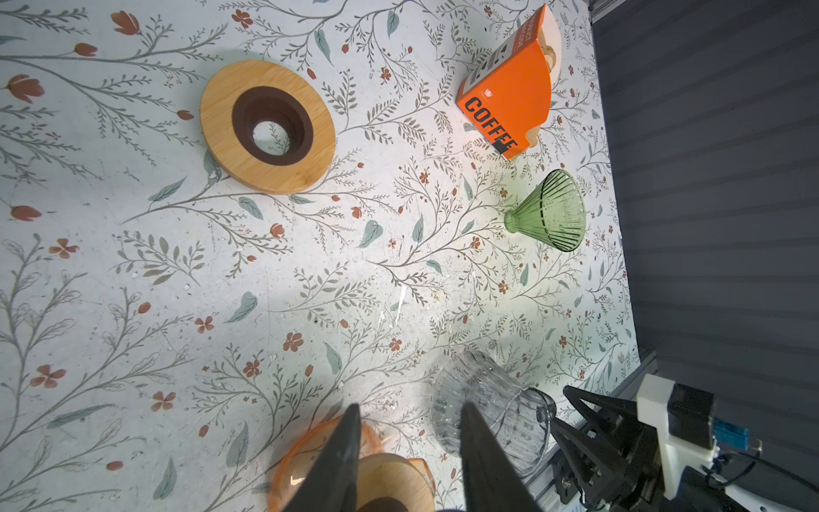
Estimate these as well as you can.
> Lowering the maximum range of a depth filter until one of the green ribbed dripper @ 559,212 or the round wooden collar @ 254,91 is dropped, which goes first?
the green ribbed dripper
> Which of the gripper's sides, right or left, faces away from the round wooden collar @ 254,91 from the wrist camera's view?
right
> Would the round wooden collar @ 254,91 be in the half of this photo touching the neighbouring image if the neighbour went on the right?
no
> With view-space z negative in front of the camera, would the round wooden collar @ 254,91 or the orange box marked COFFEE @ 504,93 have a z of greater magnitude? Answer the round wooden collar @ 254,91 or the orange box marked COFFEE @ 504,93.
the orange box marked COFFEE
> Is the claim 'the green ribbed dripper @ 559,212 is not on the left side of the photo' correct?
yes
